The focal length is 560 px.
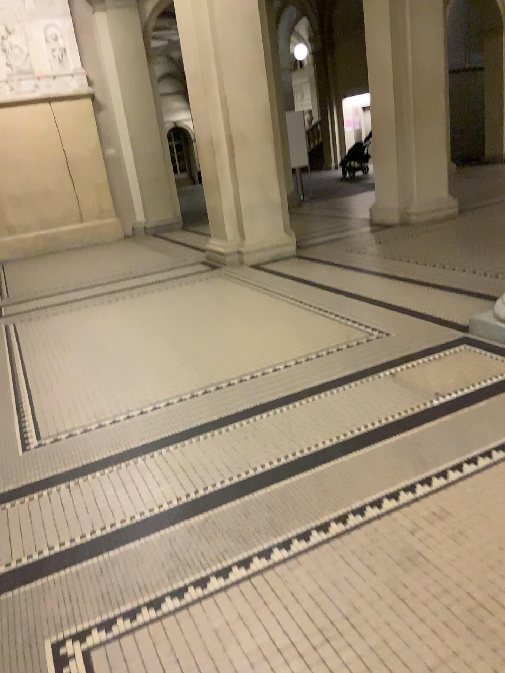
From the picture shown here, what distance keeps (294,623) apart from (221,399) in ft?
5.47

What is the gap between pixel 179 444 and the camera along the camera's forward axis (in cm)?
280

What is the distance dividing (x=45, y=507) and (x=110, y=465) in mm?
362

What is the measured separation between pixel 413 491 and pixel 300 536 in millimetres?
494

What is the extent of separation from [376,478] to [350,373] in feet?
3.61

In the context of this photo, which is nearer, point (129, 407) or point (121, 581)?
point (121, 581)

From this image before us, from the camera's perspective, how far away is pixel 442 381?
10.0 ft

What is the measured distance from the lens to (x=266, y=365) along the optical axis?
143 inches

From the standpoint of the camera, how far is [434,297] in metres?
4.54

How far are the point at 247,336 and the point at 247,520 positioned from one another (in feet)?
7.18

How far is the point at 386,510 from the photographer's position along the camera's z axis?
2090mm

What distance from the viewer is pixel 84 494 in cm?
248

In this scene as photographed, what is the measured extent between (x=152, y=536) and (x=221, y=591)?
1.38 ft

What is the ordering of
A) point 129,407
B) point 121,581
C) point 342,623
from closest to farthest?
point 342,623 → point 121,581 → point 129,407

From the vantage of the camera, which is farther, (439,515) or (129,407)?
(129,407)

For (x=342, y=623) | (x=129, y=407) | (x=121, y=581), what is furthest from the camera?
(x=129, y=407)

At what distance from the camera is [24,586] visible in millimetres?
1951

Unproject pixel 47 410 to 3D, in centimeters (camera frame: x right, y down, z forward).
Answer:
(-125, 50, 344)

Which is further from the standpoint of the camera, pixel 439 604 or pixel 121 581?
pixel 121 581

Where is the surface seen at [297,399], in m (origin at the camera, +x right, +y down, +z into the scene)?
(0.25, 0.39, 3.10)

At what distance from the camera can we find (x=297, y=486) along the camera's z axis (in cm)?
231

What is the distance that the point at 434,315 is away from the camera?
4.13m

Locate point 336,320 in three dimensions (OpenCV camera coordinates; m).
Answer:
(0.65, -0.06, 4.29)
